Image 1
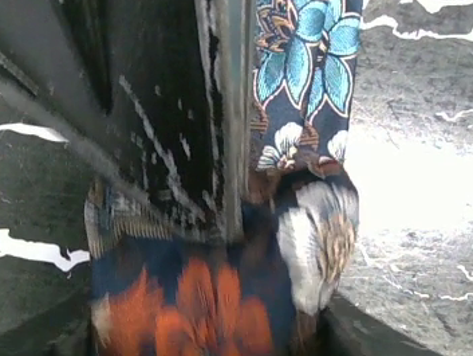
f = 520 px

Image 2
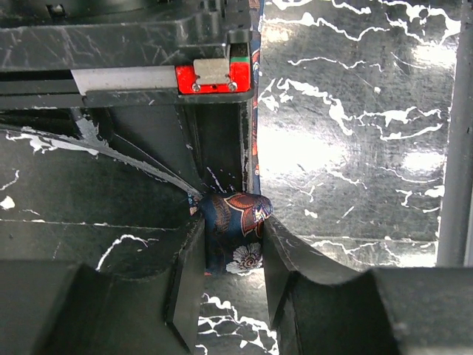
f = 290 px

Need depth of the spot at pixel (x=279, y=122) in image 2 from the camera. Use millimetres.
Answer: 168 mm.
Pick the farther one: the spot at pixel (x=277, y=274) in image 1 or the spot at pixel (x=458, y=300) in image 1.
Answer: The spot at pixel (x=458, y=300) in image 1.
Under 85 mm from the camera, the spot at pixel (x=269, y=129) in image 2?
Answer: No.
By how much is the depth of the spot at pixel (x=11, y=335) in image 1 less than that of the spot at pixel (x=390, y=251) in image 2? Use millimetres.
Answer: 93 mm.
